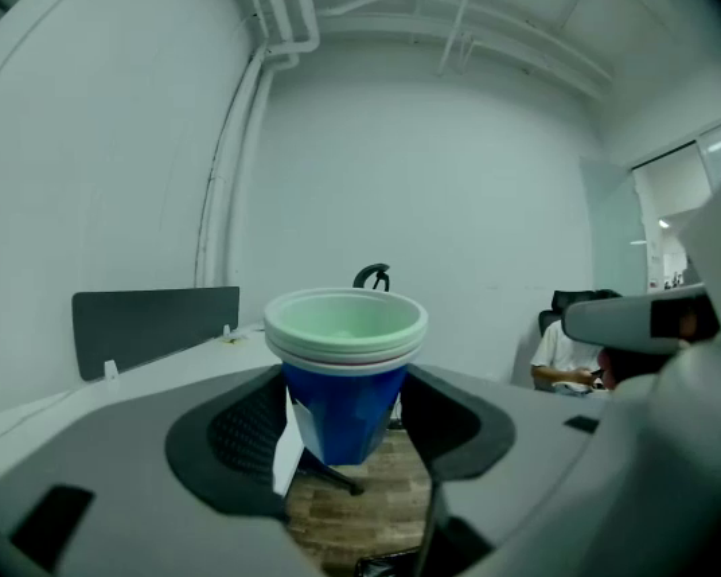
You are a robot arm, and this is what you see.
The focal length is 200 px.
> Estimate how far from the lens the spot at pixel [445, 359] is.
51.7 in or so.
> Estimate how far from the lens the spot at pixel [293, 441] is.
13.8 in or so.
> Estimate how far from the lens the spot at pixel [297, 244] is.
46.7 in or so.
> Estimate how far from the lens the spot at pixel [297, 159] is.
45.3 in or so.
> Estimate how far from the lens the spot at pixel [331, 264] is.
47.8 in or so.
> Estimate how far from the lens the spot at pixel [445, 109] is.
47.3 in or so.
